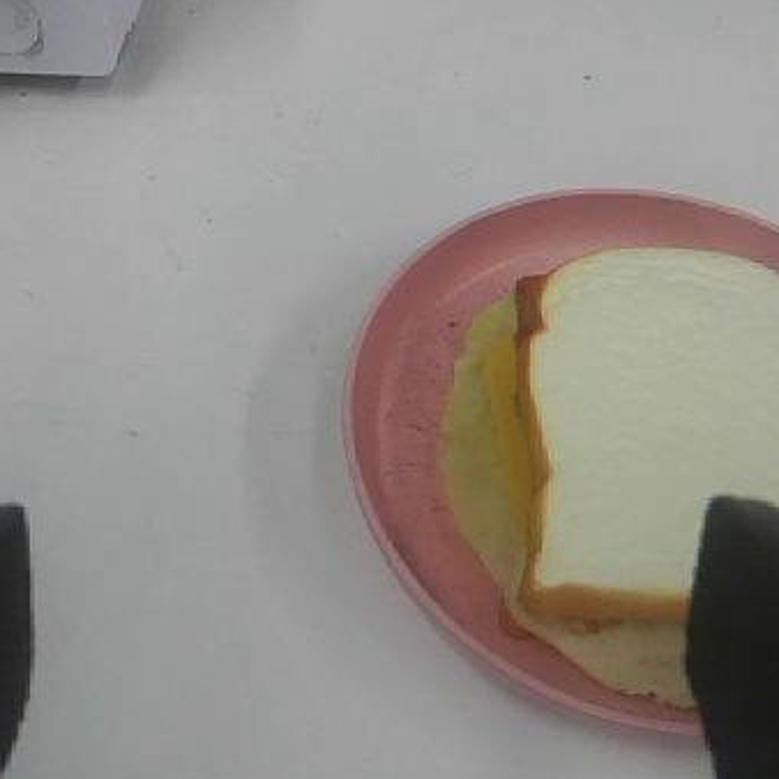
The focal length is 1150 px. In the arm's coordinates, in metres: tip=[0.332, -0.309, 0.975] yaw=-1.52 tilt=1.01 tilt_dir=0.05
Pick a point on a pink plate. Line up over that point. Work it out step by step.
Pink plate: pixel (411, 399)
Where the gripper would land: below the picture
Error right in the picture ≈ 0.027 m
Error up in the picture ≈ 0.171 m
Picture right, in the arm's axes = (cos(yaw), sin(yaw)) = (cos(-1.52), sin(-1.52)) = (0.051, -0.999)
Picture up, in the arm's axes = (-sin(yaw), cos(yaw)) = (0.999, 0.051)
Move = error right * picture right + error up * picture up = 0.027 * (0.051, -0.999) + 0.171 * (0.999, 0.051) = (0.172, -0.018) m
Target = tip + move = (0.332, -0.309) + (0.172, -0.018) = (0.504, -0.327) m
Distance to move = sqrt(0.172^2 + (-0.018)^2) = 0.173 m
Lined up before the move (within 0.02 m)? 0.173 >= 0.02, so no
